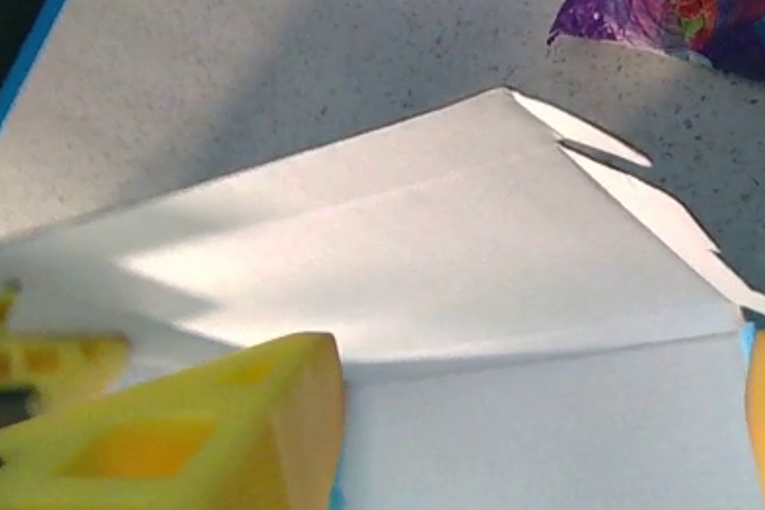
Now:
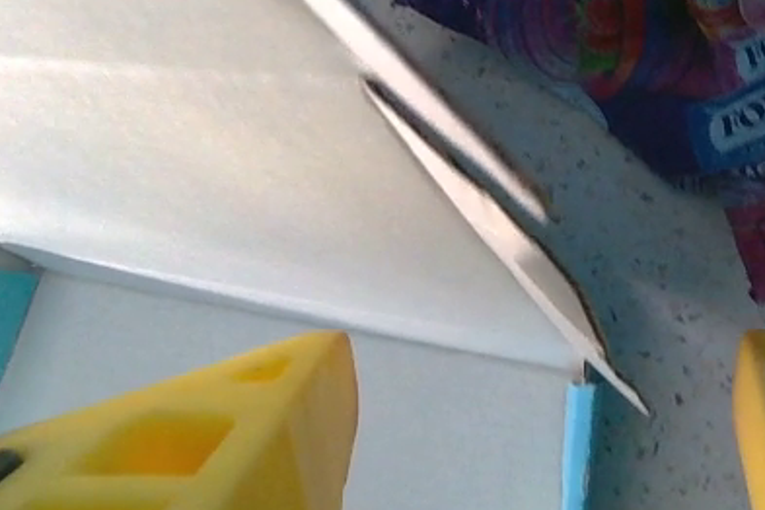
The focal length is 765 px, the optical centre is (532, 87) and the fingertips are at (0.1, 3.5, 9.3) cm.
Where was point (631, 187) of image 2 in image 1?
[741, 99]
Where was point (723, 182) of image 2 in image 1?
out of view
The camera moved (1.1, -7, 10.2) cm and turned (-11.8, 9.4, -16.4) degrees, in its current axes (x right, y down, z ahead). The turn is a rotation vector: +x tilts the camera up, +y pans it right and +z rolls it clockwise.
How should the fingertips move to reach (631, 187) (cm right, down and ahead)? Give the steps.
Same point in image 1: (741, 99)
Lens distortion: small
Without the rotation = (741, 99) rotated by (11.8, -9.4, 16.4) degrees = (624, -16)
Parallax in y = -16 - 187 = -203 px
Pixels from centre = -16 - 87 = -103 px
Depth = (focal length * move down - pixels from centre * move ahead) / parallax = (765 * (-7) - (-103) * 10.2) / (-203) = (-5355 - (-1050.6)) / (-203) = -4304.4 / (-203) = 21.2 cm
Right of the camera = (x - centre x) * depth / focal length = (631 - 532) * 21.2 / 765 = 2.7 cm
Down from the camera = (y - centre y) * depth / focal length = (187 - 87) * 21.2 / 765 = 2.8 cm
From the fingertips = (right, down, depth) - fingertips = (2.7, 2.8, 21.2) - (0.1, 3.5, 9.3) = (2.6, -0.7, 11.9) cm
Is that point where the fingertips would close? no
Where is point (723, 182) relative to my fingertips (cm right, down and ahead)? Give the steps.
Same point in image 1: out of view, so can't triangulate
Depth ~ 18.1 cm
Right of the camera = (x - centre x) * depth / focal length = (723 - 532) * 18.1 / 765 = 4.5 cm
Down from the camera = (y - centre y) * depth / focal length = (182 - 87) * 18.1 / 765 = 2.2 cm
From the fingertips = (right, down, depth) - fingertips = (4.5, 2.2, 18.1) - (0.1, 3.5, 9.3) = (4.4, -1.3, 8.8) cm
Is that point where the fingertips would close? no
